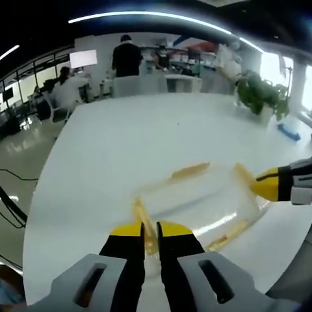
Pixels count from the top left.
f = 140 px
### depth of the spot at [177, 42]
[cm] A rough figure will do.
approx. 335cm

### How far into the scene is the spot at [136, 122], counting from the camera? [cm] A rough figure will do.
approx. 61cm

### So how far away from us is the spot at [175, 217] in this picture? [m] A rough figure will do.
approx. 0.23m

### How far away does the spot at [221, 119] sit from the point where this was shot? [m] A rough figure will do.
approx. 0.66m

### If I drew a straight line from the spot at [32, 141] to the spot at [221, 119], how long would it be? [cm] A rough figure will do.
approx. 353cm

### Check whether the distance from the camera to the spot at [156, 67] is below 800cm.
yes

